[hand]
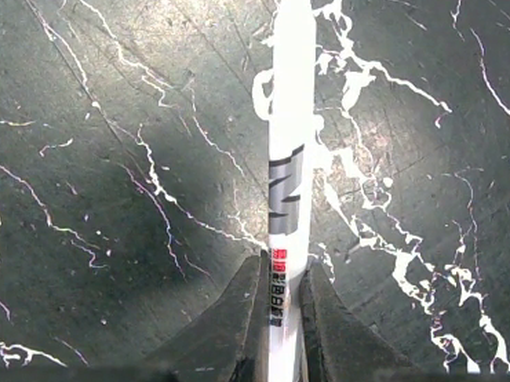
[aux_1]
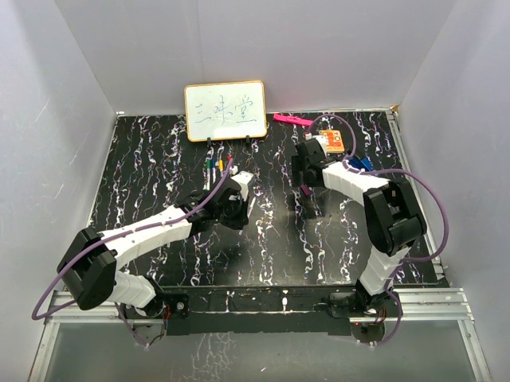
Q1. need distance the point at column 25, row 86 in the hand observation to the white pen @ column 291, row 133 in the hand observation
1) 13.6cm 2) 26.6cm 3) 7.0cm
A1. 1)

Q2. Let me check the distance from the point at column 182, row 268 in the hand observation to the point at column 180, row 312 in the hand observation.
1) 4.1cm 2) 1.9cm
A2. 2)

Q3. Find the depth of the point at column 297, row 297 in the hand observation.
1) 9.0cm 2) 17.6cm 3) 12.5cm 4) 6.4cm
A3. 3)

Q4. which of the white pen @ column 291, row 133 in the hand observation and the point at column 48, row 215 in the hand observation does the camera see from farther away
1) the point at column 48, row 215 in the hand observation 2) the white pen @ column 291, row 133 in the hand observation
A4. 1)

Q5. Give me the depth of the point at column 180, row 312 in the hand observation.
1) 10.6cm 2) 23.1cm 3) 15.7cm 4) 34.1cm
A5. 2)

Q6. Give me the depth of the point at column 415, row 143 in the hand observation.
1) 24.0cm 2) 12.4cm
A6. 1)

